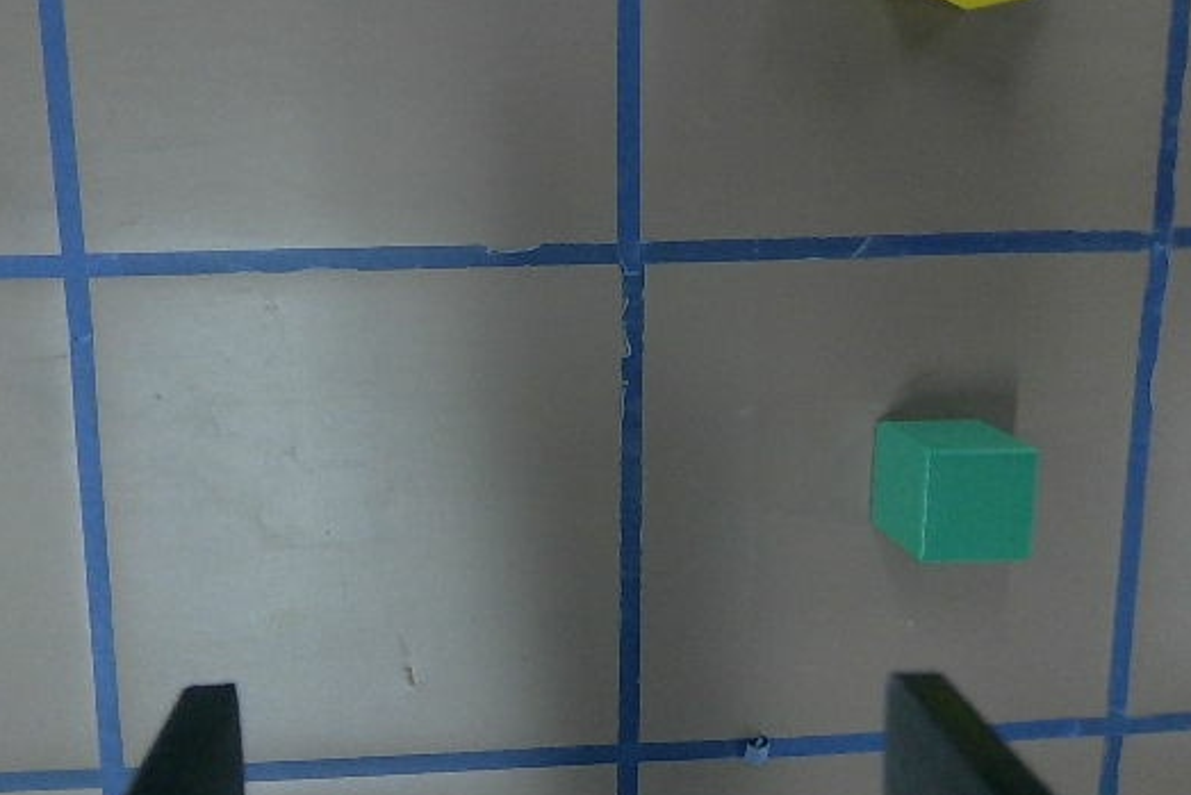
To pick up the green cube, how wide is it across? I'd say 0.07 m.
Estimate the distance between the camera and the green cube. Roughly 0.44 m from the viewpoint.
